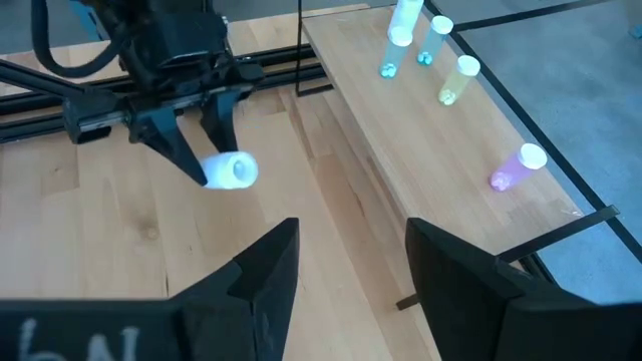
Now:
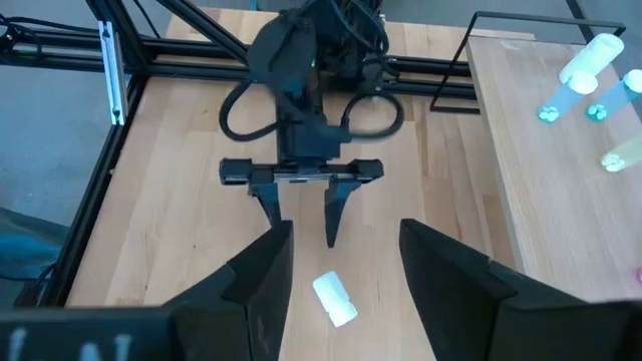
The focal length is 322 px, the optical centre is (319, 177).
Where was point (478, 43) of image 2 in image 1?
[313, 23]
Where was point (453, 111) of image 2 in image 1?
[318, 91]
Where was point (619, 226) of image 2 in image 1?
[466, 147]
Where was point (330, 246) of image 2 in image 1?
hidden
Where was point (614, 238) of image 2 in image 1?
[465, 158]
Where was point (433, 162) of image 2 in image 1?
[315, 143]
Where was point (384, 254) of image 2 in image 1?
hidden
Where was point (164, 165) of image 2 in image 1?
[22, 246]
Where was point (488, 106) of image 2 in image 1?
[336, 78]
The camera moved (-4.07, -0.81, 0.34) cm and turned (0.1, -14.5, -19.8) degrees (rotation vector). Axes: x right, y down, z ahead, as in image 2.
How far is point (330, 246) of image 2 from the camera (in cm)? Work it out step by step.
Same point in image 1: hidden, so can't triangulate
Depth by eye: about 37.1 cm
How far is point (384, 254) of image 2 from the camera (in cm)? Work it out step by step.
Same point in image 1: hidden, so can't triangulate
Depth by eye: about 45.1 cm
